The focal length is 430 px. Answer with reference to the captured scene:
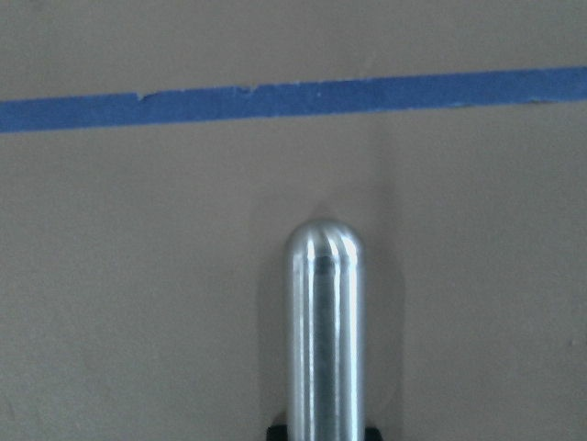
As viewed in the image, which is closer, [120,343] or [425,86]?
[425,86]

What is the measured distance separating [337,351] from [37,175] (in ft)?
0.362

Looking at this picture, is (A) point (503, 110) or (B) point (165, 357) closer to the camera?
(A) point (503, 110)

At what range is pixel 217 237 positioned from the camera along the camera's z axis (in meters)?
0.139

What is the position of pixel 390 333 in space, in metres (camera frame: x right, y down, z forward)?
(0.032, 0.037, 0.143)

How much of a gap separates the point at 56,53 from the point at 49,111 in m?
0.018

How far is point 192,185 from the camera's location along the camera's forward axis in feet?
0.446

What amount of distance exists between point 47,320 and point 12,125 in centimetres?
6.6

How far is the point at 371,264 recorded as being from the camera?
5.48 inches

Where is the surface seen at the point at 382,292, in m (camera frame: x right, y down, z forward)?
(0.029, 0.023, 0.141)

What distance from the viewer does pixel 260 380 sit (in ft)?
0.488

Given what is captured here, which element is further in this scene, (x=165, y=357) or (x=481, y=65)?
(x=165, y=357)

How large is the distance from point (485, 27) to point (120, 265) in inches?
5.32

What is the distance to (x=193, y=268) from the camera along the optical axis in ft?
0.464

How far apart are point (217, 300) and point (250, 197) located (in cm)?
3.7

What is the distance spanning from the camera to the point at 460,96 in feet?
0.419

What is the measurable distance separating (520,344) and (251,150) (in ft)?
0.361

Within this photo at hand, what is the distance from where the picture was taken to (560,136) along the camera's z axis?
5.08 inches

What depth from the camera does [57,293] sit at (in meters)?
0.145

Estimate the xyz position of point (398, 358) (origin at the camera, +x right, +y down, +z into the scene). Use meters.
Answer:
(0.036, 0.046, 0.145)

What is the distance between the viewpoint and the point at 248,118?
0.131 metres
